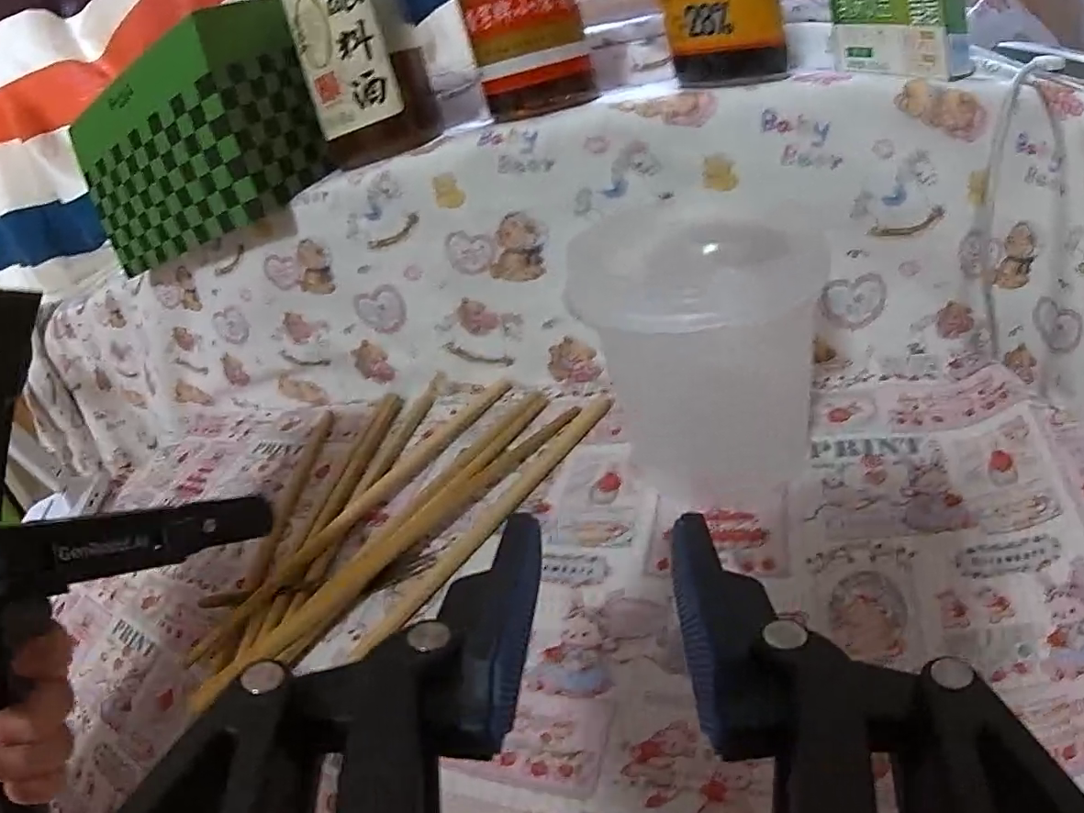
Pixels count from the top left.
Measuring x from the photo's centre, increasing to the left, is the green checkered box at (x=205, y=135)'s horizontal error positive or negative? Positive
If a hook dragged the green checkered box at (x=205, y=135) horizontally until it reached the nearer side edge of the picture, would it move left or right? Left
